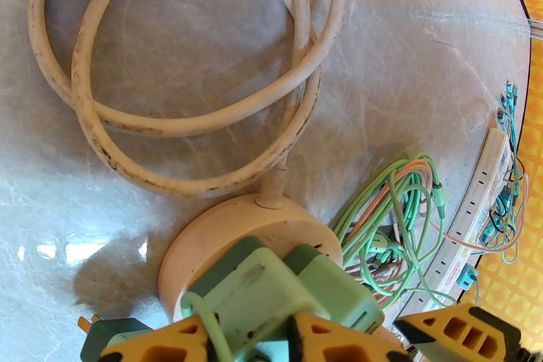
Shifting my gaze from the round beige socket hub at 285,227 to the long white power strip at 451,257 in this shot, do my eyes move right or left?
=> right
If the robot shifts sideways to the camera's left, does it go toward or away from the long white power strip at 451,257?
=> away from
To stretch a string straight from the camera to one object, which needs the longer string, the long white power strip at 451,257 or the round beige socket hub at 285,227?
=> the long white power strip
